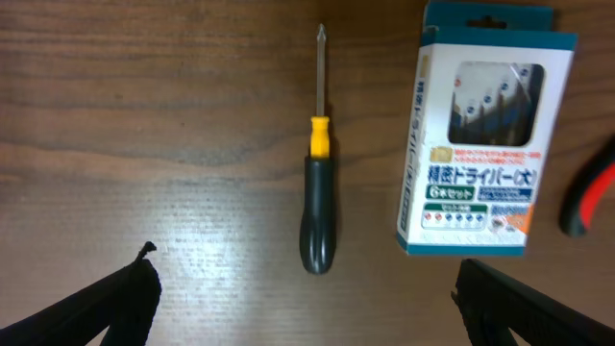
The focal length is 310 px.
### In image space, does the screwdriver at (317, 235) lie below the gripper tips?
No.

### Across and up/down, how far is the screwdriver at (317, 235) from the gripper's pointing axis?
Go 8 millimeters right and 45 millimeters down.

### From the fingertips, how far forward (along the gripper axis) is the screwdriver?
Roughly 87 millimeters ahead of the tips.

